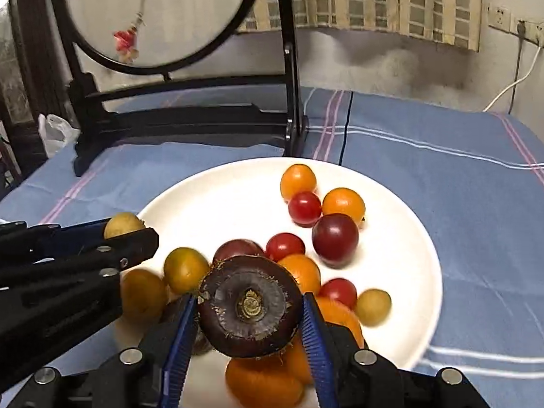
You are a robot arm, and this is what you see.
To push the small yellow fruit at (122,224) off the farther of the photo's left and right edges, which side of it do I poke, left or right? -> Left.
In a mirror-image copy of this picture, where would the small yellow fruit at (122,224) be relative to the dark purple fruit at (248,298): left or right? -> Right.
If the camera moved only as far as the small yellow fruit at (122,224) is away, would it still fall short of the dark purple fruit at (248,298)? -> No.
In a depth visualization where nearer surfaces are drawn brighter, which would appear brighter, the dark purple fruit at (248,298) or the small yellow fruit at (122,224)? -> The dark purple fruit.
After applying np.flipud to the image, which would appear lower, the dark purple fruit at (248,298) or the small yellow fruit at (122,224)? -> The small yellow fruit.
A curtain is raised over the photo from its bottom edge. Which of the small yellow fruit at (122,224) or the dark purple fruit at (248,298) gets covered first? -> The dark purple fruit.
